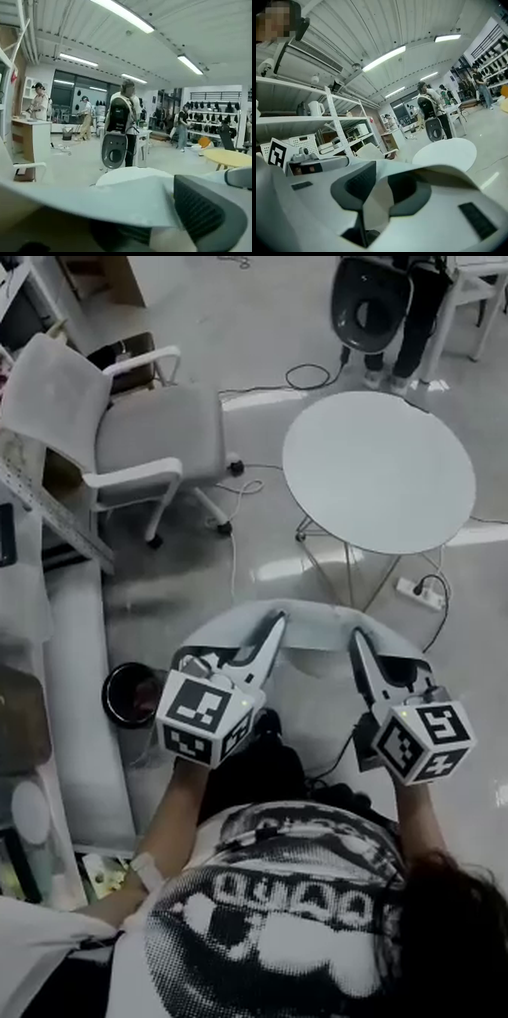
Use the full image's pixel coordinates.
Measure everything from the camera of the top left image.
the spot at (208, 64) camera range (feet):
8.7
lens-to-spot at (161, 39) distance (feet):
7.0
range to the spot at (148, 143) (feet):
7.4
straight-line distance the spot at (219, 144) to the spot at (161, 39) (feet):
12.3
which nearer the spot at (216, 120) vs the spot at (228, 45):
spot at (228, 45)
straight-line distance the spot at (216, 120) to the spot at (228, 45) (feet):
7.8
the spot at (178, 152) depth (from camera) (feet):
10.8
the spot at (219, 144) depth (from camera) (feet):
10.5
